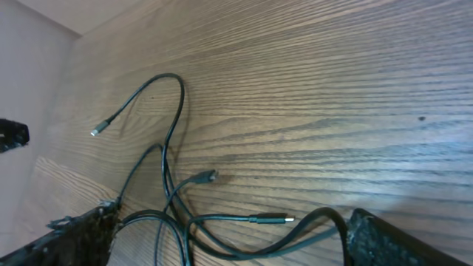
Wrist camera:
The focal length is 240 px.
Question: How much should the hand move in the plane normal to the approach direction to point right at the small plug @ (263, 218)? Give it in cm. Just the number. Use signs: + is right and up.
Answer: [2.5, -8.3]

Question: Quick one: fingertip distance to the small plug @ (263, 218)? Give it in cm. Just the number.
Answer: 12.1

